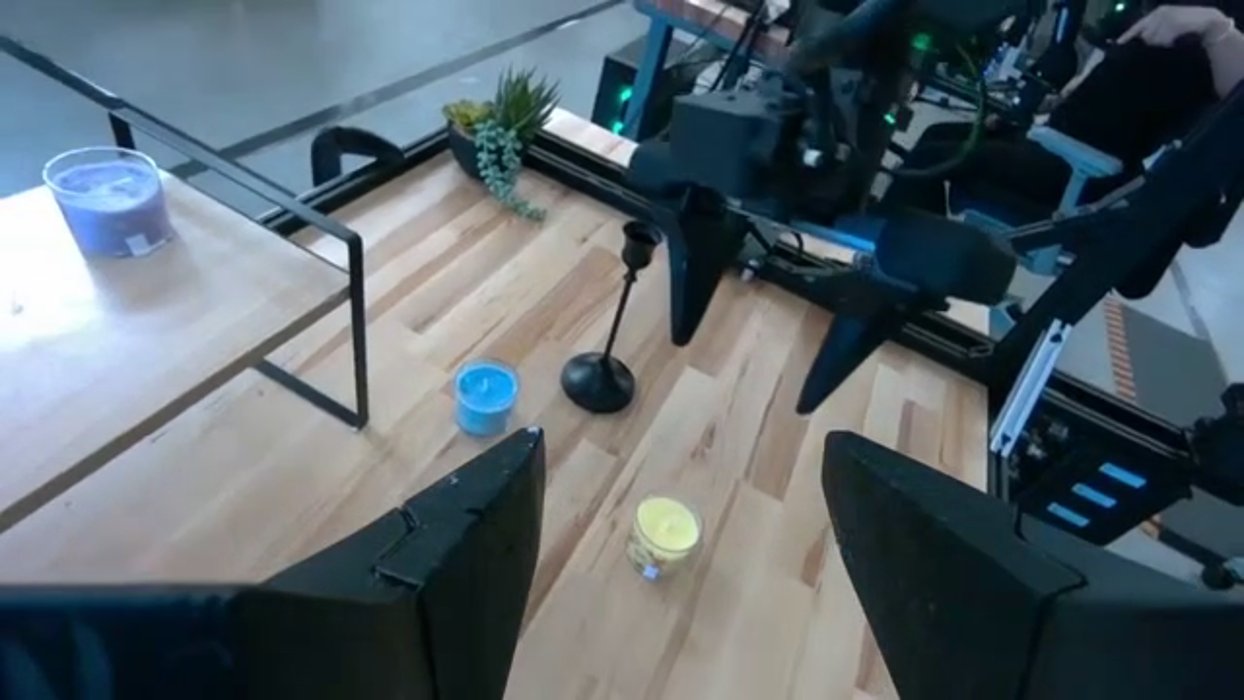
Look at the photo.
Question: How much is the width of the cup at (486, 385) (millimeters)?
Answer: ~47 mm.

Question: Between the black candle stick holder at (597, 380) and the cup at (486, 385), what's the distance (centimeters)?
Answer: ~10.8 cm.

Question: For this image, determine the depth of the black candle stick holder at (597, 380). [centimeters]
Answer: ~57.8 cm.

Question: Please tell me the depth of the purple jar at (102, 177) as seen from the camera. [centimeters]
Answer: ~35.8 cm.

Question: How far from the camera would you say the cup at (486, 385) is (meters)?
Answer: ~0.515 m.

